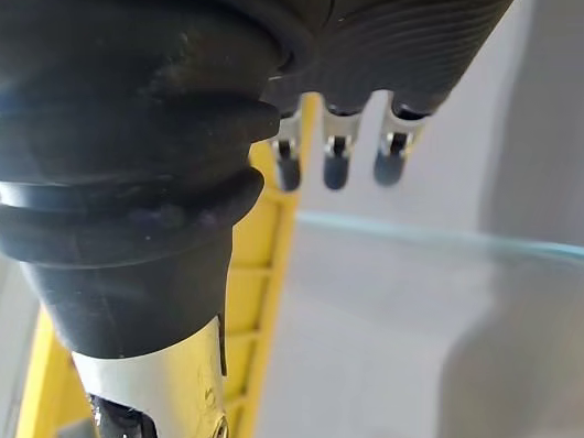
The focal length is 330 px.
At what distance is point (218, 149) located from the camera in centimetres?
6.4

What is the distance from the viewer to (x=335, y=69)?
0.307 feet

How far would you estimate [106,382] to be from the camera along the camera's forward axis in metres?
0.081

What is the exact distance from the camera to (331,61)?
0.089 metres

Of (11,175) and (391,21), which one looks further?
(391,21)

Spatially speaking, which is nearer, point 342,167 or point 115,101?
point 115,101

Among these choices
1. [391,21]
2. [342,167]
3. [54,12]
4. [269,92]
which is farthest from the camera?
[342,167]

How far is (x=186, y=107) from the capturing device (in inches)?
2.28

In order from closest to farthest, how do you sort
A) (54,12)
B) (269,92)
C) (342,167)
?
1. (54,12)
2. (269,92)
3. (342,167)

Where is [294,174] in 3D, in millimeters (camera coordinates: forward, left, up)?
(177, -2, 24)

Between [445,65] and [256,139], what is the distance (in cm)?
5.8

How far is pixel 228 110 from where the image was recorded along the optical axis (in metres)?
0.063

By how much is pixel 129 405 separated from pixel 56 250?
0.047 m

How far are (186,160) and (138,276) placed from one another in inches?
1.16

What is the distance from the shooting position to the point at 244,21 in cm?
5.5

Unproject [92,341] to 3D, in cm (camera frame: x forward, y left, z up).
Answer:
(7.8, 4.6, -2.9)

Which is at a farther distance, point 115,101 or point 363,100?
point 363,100

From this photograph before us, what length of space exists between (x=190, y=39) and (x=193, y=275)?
4.9 centimetres

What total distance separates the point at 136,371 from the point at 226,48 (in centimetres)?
7.5

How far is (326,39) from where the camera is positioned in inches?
3.00

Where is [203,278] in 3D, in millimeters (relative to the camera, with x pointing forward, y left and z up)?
(80, 21, -14)

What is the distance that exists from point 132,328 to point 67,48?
2.32 inches

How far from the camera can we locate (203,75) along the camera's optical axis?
0.056 m
